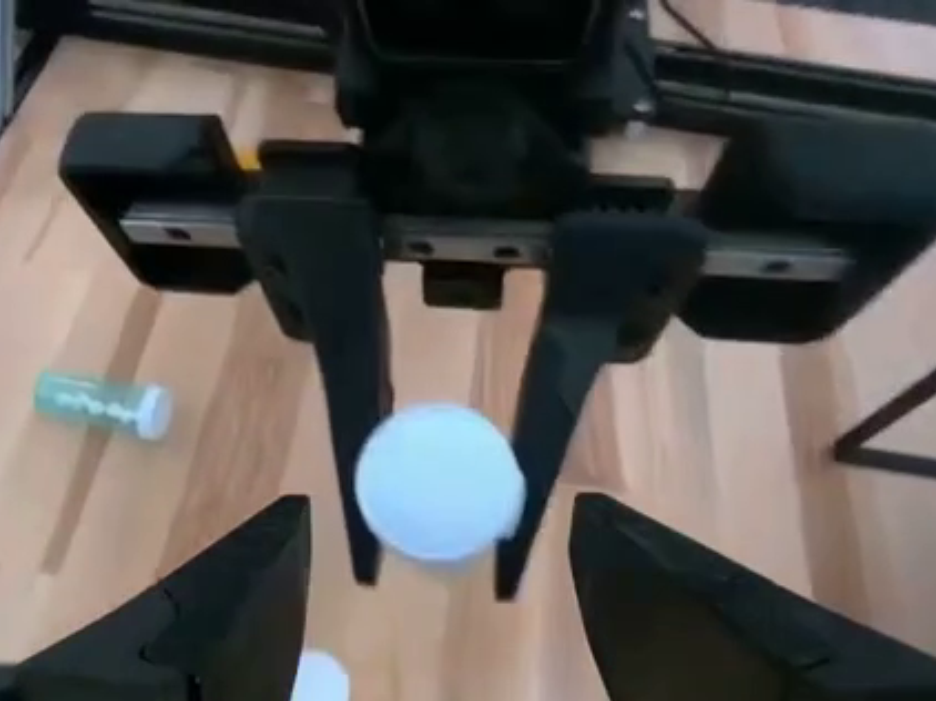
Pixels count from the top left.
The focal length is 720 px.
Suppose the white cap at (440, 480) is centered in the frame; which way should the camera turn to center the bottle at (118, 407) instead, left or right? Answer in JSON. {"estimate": "left"}
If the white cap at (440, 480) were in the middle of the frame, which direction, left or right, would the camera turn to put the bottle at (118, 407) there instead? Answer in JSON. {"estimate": "left"}
